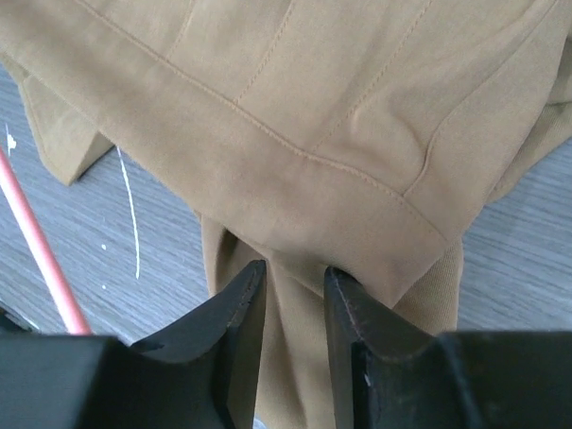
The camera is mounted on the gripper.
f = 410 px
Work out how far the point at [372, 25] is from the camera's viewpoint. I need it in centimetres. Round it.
15 centimetres

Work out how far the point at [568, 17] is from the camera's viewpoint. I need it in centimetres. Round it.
13 centimetres

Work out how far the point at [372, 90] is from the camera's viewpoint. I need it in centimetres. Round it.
15 centimetres

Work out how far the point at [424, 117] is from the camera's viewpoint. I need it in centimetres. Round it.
14 centimetres

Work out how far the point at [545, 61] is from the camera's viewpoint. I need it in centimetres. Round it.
14 centimetres

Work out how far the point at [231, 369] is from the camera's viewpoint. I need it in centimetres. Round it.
8 centimetres

